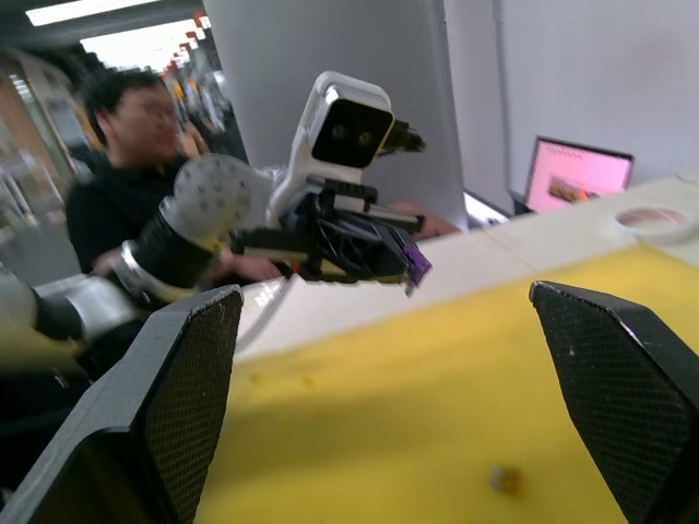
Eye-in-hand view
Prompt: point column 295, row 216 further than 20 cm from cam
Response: yes

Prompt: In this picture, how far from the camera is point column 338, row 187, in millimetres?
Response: 263 mm

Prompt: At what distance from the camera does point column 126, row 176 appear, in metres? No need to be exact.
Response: 1.08 m

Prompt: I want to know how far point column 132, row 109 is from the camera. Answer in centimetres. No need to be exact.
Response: 99 cm

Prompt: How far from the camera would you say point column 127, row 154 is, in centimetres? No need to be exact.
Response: 105 cm

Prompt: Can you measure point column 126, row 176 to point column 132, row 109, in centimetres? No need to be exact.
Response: 17 cm

